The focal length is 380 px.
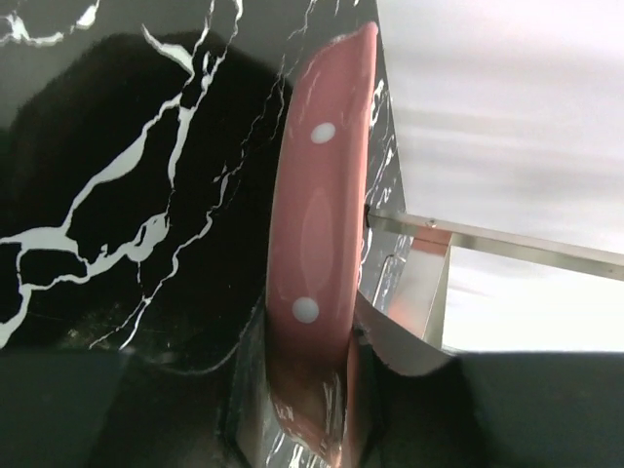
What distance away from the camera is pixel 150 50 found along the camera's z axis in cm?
12.2

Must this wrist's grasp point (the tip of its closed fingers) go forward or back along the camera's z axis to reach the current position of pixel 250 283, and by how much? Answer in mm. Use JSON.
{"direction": "forward", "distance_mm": 52}

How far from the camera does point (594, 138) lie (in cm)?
30.4

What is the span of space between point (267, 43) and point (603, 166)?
310mm

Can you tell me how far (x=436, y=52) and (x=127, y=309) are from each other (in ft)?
0.955

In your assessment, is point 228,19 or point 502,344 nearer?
point 228,19

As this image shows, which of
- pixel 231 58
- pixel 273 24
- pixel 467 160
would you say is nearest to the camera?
pixel 231 58

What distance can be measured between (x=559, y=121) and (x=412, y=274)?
6.75 inches

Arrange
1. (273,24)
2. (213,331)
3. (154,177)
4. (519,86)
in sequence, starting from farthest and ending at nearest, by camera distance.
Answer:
(519,86) → (273,24) → (154,177) → (213,331)

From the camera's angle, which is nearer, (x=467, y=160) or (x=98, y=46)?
(x=98, y=46)

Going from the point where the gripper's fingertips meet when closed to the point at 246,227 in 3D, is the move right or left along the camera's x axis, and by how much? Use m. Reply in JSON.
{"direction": "left", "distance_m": 0.031}

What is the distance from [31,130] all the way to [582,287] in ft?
1.992

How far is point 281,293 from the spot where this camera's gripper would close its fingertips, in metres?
0.054

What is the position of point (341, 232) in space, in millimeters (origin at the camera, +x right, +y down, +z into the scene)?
(7, -1, 91)

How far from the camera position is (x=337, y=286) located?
9.2 centimetres

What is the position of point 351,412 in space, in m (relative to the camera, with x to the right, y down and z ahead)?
(0.009, 0.043, 0.093)

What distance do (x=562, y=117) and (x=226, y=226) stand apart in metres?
0.285

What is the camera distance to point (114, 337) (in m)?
0.130

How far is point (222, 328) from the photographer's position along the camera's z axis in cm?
9.2

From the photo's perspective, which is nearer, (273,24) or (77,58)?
(77,58)

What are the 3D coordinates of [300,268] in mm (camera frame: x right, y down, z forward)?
(-3, 8, 93)

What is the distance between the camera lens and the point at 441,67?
311mm

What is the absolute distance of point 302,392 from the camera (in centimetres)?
9.9

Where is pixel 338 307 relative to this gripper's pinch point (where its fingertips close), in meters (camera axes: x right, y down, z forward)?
(0.008, -0.002, -0.057)

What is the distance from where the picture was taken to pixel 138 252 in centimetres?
13.3

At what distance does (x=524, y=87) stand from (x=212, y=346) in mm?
316

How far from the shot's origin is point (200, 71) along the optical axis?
5.61 inches
